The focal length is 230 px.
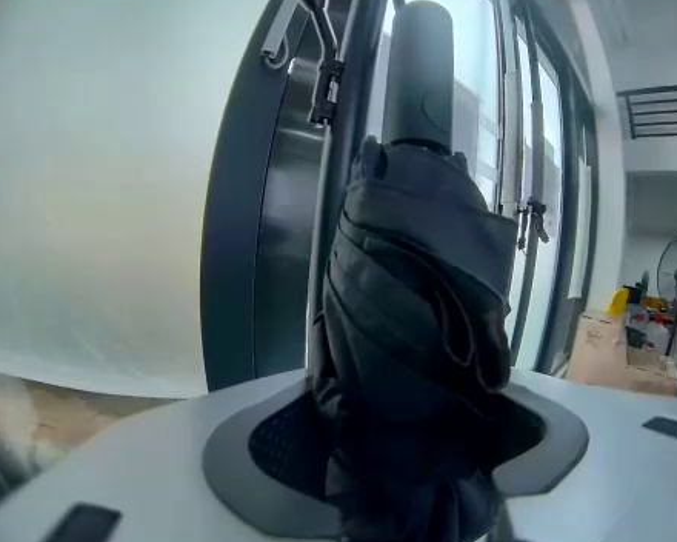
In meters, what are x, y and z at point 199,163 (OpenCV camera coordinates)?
(-0.236, -0.168, 0.348)

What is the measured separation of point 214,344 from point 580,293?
2.58m

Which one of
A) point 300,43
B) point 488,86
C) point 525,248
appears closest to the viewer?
point 300,43

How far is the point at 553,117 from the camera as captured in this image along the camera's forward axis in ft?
2.59

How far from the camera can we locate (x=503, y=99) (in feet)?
1.82

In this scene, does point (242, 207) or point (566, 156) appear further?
point (566, 156)

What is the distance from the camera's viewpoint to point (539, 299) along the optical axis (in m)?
0.92

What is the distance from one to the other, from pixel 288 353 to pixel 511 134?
0.89m

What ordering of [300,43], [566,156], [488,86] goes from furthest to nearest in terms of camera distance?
1. [566,156]
2. [488,86]
3. [300,43]

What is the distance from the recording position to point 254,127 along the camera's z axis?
30.4 cm

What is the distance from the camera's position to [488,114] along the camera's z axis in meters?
0.57

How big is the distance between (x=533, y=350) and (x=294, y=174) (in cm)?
147.6

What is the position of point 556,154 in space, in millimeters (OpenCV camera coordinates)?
(1179, -648, 834)

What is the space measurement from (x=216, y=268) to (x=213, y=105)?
275mm

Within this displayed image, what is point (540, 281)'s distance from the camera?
895 mm

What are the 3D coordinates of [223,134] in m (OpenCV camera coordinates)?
(-0.168, -0.184, 0.291)

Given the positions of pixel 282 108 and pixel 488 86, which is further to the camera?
pixel 488 86

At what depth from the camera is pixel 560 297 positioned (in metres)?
1.01

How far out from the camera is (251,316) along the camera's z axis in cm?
36.4

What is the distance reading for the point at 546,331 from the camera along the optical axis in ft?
3.41

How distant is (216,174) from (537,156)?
1042 mm

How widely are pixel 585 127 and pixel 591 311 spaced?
1.74m

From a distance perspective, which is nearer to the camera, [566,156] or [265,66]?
[265,66]
